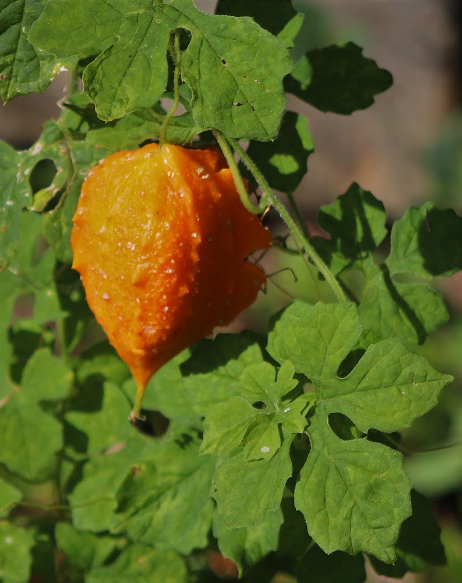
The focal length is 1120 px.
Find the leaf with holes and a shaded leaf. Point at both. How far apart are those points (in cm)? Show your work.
Leaf with holes: pixel (369, 400), depth ≈ 25.2 cm
Shaded leaf: pixel (338, 78), depth ≈ 29.8 cm
Offset across the image ≈ 8.1 cm
Depth offset = 29.8 - 25.2 = 4.6 cm
Total distance = sqrt(offset across the image^2 + depth offset^2) = sqrt(8.1^2 + 4.6^2) = 9.3 cm
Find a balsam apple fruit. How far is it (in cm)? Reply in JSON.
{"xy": [164, 250], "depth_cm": 24.7}
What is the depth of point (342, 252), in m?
0.294
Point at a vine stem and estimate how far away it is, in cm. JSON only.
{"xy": [282, 214], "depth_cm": 26.3}
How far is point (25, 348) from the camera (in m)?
0.343
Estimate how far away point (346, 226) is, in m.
0.295
